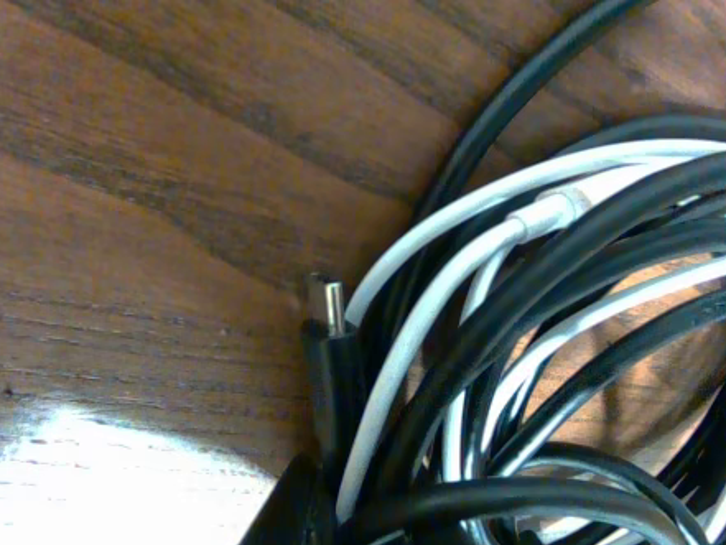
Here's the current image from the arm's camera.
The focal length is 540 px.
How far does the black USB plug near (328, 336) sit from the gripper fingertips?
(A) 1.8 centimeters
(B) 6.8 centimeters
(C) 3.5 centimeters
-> (C) 3.5 centimeters
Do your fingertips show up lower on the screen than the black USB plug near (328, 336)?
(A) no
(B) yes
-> (B) yes
